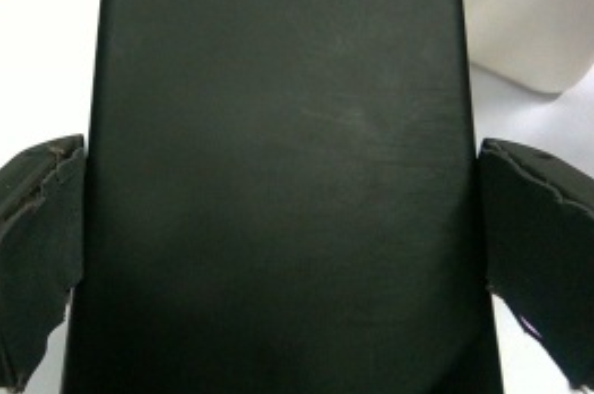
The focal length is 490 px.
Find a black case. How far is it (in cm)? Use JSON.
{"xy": [282, 302], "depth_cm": 9.1}
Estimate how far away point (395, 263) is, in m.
0.092
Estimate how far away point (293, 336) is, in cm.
8.9
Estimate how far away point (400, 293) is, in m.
0.090
